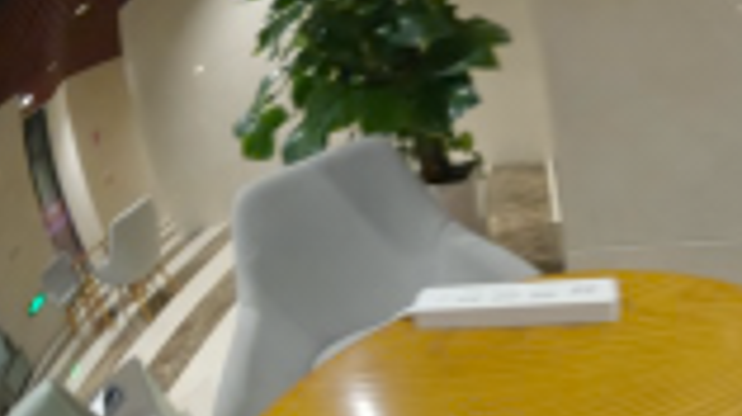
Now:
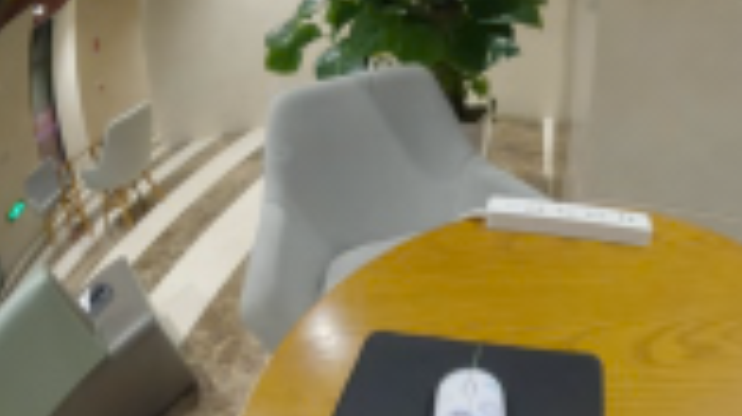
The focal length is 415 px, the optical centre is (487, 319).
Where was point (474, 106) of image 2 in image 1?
[462, 162]
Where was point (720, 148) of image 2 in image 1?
[714, 163]
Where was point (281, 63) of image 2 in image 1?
[256, 150]
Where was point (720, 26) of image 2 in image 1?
[681, 18]
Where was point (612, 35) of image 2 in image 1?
[560, 60]
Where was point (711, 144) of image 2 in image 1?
[702, 160]
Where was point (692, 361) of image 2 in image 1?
out of view
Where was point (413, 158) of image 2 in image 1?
[385, 236]
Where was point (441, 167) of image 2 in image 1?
[416, 242]
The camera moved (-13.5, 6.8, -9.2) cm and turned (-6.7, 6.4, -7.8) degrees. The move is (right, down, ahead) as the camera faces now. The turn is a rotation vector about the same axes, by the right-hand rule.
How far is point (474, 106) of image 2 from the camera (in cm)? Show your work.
Match in image 1: (462, 162)
Lens distortion: too large to triangulate
Estimated depth ≈ 170.7 cm
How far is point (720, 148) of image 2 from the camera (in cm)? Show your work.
Match in image 1: (714, 163)
Lens distortion: too large to triangulate
Estimated depth ≈ 86.8 cm
